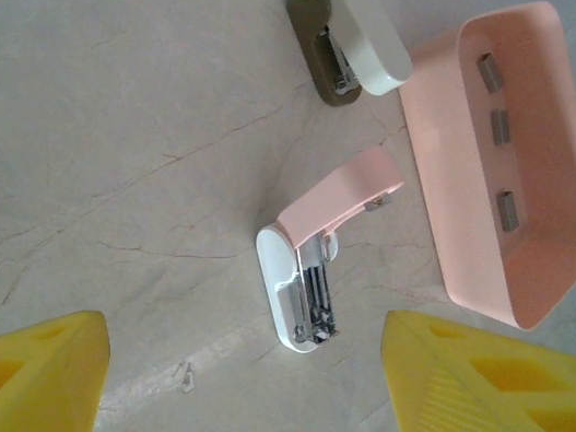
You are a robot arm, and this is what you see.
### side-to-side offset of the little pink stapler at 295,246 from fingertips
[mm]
right 21

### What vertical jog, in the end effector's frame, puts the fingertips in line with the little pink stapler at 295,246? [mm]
down 33

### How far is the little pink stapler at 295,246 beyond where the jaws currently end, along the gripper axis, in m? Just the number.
0.077

